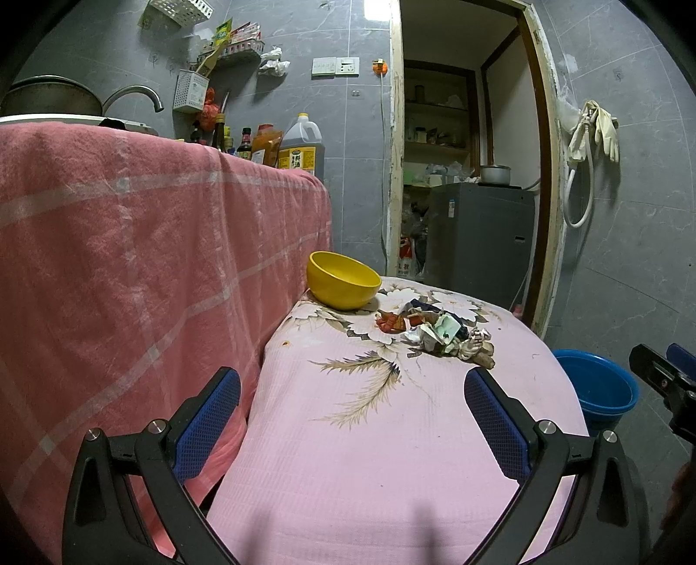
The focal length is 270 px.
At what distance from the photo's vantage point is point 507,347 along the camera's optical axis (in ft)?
1.26

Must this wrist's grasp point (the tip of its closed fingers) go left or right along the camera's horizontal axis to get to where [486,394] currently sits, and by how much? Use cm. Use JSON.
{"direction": "right", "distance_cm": 5.2}

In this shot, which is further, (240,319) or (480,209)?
(480,209)

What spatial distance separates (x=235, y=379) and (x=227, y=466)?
142mm

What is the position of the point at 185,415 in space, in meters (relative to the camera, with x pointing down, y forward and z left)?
(0.041, 0.070, 0.055)

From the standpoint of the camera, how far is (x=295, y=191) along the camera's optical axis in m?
0.45

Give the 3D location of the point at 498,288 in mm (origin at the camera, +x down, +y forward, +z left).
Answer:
(-23, 1310, -820)

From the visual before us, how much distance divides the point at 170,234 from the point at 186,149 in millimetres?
67

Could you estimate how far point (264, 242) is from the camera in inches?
12.94

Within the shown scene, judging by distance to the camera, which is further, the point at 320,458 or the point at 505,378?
the point at 505,378

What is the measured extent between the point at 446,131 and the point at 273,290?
87.21 inches

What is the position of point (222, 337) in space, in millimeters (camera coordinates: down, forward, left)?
(42, 227, 119)

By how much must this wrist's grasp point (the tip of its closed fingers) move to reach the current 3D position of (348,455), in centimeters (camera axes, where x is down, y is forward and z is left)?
(10.3, 6.6, 0.0)

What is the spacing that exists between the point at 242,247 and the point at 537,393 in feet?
1.33

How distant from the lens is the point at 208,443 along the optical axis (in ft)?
0.24

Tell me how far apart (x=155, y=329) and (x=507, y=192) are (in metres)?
1.51

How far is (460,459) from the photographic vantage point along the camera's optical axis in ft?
0.61

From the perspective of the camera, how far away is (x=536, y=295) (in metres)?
0.99

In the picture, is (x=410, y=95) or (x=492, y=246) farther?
(x=410, y=95)

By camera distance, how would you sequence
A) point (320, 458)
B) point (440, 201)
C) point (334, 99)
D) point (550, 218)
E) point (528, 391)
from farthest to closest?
point (440, 201)
point (550, 218)
point (334, 99)
point (528, 391)
point (320, 458)

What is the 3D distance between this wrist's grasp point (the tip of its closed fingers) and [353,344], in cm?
23.0

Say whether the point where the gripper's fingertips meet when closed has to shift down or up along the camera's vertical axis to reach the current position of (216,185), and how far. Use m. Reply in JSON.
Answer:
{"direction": "up", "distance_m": 0.129}

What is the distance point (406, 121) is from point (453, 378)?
222.4 cm

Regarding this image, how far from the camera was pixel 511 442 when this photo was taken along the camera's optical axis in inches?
2.49

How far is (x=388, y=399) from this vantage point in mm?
268

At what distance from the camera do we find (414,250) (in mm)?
1855

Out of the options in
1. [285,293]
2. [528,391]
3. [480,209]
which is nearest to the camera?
[528,391]
